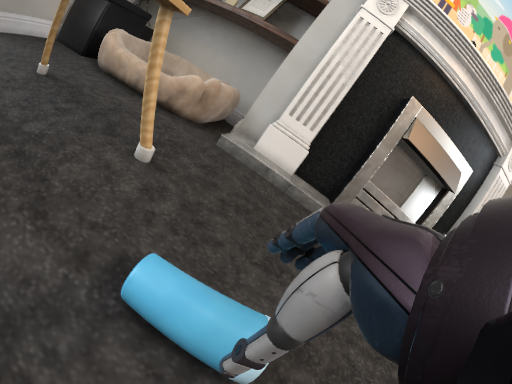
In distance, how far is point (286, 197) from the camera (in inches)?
32.92

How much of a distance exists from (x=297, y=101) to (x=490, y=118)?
1109 mm

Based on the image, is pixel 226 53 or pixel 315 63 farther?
pixel 226 53

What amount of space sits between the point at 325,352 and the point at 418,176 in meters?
1.069

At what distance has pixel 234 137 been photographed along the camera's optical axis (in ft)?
2.970

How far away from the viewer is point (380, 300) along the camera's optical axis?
0.048 meters

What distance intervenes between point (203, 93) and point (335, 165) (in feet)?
2.113

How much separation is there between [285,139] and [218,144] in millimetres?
270

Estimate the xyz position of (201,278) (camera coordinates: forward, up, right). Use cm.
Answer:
(29.6, -12.1, -7.6)

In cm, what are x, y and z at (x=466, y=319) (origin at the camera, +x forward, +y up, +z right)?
(2.1, -2.0, 3.3)

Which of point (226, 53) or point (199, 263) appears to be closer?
point (199, 263)

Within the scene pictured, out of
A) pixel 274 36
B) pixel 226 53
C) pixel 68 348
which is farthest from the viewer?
pixel 226 53

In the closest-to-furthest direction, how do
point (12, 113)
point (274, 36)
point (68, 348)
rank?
point (68, 348) < point (12, 113) < point (274, 36)

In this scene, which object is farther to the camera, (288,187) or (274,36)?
(274,36)

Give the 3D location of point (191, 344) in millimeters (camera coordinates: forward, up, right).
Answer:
(166, -136, -58)

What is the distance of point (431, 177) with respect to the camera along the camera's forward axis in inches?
36.41

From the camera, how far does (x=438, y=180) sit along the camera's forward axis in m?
0.853

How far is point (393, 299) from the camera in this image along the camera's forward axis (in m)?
0.045

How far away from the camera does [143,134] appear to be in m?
0.414

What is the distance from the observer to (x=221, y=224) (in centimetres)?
44.0

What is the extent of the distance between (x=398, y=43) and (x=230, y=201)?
3.385 ft

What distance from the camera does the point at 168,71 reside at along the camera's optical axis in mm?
1195

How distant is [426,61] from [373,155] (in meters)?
0.585
